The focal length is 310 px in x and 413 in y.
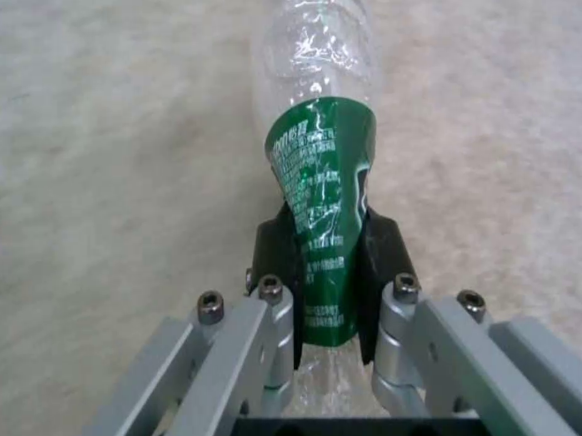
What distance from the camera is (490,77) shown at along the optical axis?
0.22 meters

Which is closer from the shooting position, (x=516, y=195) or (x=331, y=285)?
(x=331, y=285)

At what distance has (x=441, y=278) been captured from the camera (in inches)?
6.87

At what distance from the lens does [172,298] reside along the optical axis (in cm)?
13.8

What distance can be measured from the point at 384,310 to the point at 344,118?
5.4 centimetres

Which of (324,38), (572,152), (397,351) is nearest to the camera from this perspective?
(397,351)

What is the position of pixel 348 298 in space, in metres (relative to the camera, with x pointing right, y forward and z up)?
(0.021, 0.109, -0.022)

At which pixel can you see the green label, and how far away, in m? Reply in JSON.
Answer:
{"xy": [323, 201], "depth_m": 0.110}

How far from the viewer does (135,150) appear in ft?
0.49

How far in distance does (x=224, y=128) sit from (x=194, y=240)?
4.8 centimetres

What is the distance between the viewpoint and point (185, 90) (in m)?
0.16

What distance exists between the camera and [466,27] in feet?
0.75

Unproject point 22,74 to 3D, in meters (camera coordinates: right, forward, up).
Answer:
(-0.125, 0.144, 0.050)

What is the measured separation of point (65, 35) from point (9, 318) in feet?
0.34

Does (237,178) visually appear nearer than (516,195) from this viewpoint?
Yes

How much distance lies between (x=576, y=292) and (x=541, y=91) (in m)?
0.12

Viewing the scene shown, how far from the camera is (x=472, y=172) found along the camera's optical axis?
0.649 ft

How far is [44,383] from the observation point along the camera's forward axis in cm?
12.1
